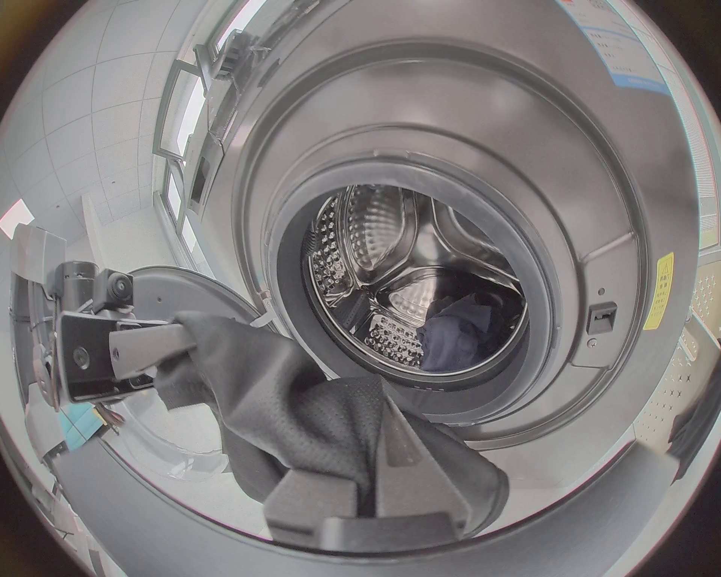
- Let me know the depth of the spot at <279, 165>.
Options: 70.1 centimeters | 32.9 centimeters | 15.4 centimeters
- 15.4 centimeters
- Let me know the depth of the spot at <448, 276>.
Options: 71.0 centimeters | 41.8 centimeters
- 41.8 centimeters
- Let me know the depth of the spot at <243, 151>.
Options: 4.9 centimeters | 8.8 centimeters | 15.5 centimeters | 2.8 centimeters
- 15.5 centimeters
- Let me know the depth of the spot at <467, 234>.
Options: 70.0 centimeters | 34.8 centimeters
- 34.8 centimeters
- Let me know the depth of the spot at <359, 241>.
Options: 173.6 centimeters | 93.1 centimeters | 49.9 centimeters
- 49.9 centimeters
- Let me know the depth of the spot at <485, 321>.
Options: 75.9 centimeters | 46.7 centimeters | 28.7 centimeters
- 28.7 centimeters
